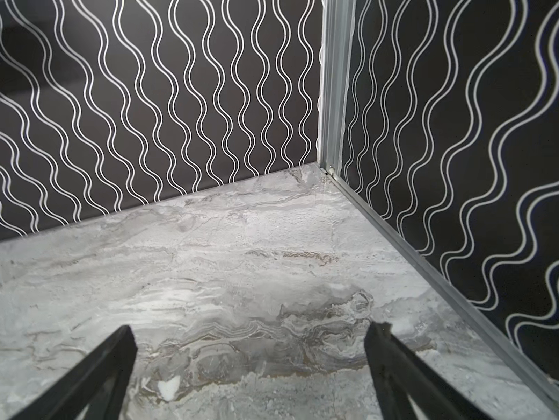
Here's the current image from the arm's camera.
Prompt: What is the Euclidean distance between point (270, 304) and point (397, 121) (inches)? No need to be exact. Tell me briefly.
Response: Estimated: 11 inches.

Prompt: camera to point (459, 262) distance pls
Use inches. No need to be exact. Tell me briefly.
Response: Maybe 12 inches.

Prompt: Give the 3D distance separating point (332, 52) and point (389, 342). Use inches. No need to be exact. Tell me briefly.
Response: 18 inches

Prompt: How far away does point (241, 115) sit from the point where this was shot (inches)? No need to be exact. Tell me briefly.
Response: The camera is 17 inches from point (241, 115).

